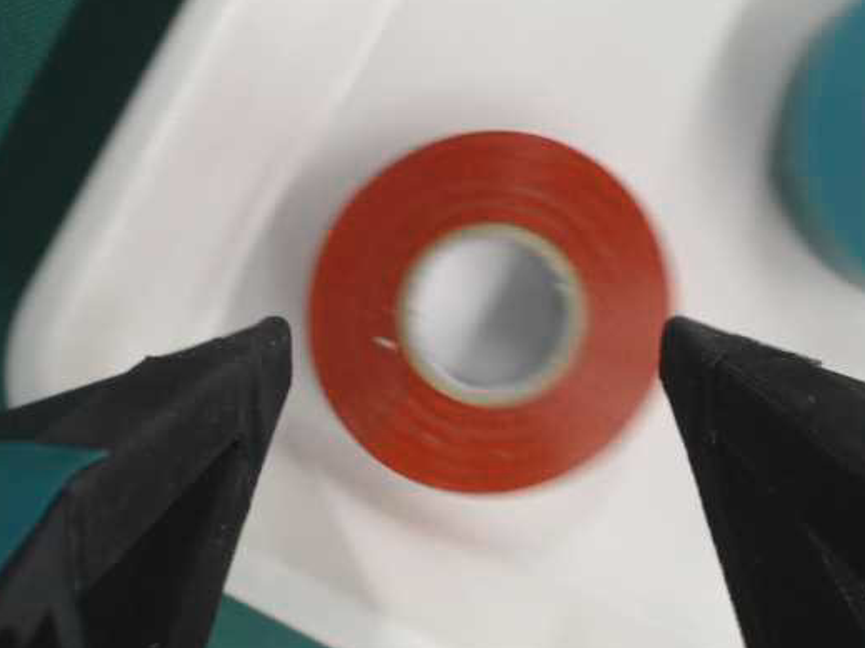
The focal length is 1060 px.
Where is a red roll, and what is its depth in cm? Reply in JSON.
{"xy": [522, 180], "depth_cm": 20.8}
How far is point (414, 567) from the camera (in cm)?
22.9
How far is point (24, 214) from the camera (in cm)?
23.2
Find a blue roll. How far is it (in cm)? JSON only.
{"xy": [852, 202], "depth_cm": 20.7}
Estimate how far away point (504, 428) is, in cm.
21.1
